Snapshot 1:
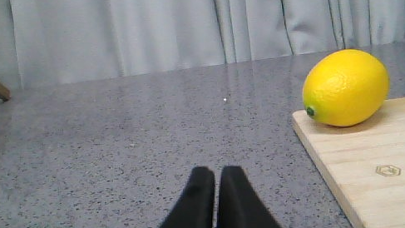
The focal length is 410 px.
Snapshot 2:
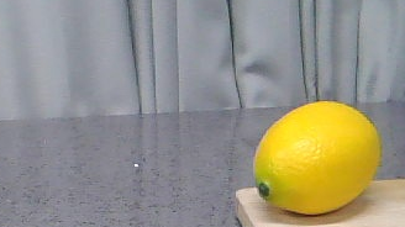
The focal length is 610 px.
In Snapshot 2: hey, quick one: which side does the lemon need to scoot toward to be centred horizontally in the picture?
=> Left.
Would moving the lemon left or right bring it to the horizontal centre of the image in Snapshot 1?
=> Left.
